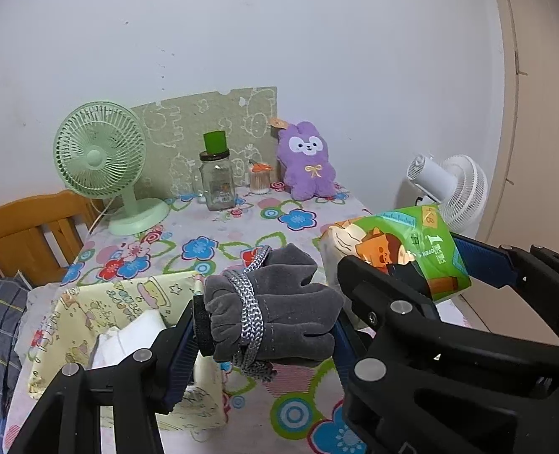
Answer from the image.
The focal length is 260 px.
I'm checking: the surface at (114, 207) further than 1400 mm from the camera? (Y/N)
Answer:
N
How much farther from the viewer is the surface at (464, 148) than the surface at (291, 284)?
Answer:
The surface at (464, 148) is farther by 758 mm.
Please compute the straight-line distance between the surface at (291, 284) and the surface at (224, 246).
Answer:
Around 402 mm.
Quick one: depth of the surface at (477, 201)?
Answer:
About 599 mm.
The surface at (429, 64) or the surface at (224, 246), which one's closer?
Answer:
The closer one is the surface at (224, 246).
